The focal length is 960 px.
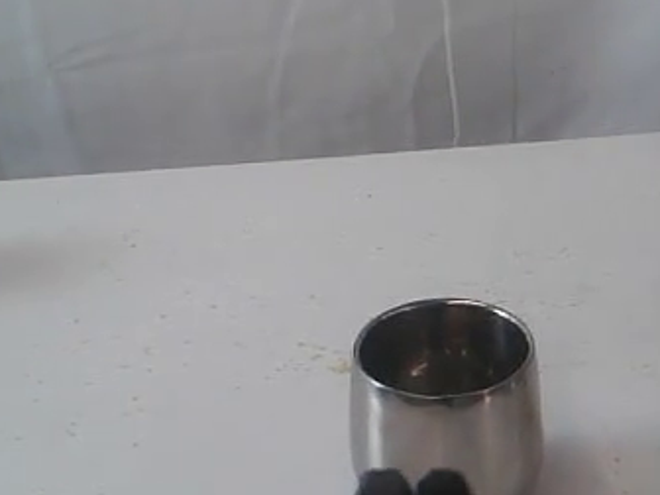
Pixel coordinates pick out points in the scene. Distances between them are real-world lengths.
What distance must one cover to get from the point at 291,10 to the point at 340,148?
11.7 cm

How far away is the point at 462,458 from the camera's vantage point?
332 millimetres

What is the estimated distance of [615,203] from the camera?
0.612 m

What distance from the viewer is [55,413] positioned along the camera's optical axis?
0.469m

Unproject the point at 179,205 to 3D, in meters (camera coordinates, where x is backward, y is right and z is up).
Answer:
(-0.696, -0.106, 0.030)

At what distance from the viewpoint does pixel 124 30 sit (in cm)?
76.9

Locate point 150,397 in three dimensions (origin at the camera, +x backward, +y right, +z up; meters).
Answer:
(-0.473, -0.086, -0.073)

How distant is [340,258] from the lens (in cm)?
58.5

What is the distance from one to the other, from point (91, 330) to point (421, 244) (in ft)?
0.653

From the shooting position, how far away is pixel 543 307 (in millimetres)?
510

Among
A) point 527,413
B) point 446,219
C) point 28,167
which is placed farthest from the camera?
point 28,167

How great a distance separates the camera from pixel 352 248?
1.958 ft

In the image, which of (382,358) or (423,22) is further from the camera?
(423,22)

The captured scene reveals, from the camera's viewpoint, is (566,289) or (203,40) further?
(203,40)

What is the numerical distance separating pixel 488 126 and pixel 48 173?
1.202 feet

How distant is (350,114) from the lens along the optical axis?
31.01 inches

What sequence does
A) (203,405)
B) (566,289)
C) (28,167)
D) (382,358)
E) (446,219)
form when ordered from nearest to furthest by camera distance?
(382,358), (203,405), (566,289), (446,219), (28,167)

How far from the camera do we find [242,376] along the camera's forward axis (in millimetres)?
482

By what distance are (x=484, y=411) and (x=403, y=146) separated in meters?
0.491

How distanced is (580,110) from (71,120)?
41.1cm

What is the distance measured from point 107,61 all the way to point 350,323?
0.373 metres

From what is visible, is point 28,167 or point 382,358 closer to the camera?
point 382,358

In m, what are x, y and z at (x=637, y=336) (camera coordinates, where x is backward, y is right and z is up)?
(-0.476, 0.155, -0.045)
